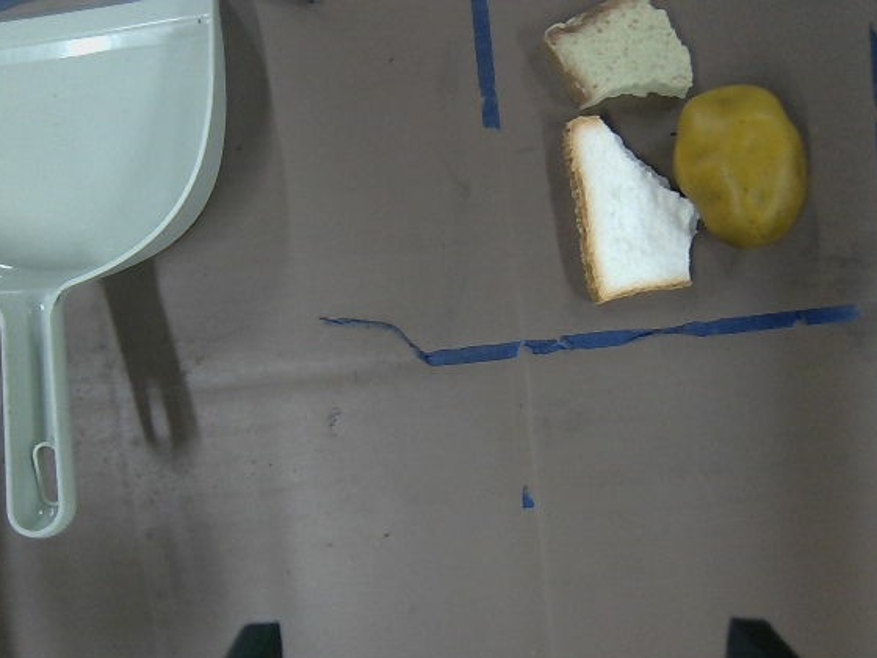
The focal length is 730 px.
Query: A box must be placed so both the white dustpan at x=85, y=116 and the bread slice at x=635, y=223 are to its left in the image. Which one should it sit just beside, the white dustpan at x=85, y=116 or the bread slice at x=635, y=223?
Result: The bread slice.
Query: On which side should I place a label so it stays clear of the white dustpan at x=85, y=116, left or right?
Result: Right.
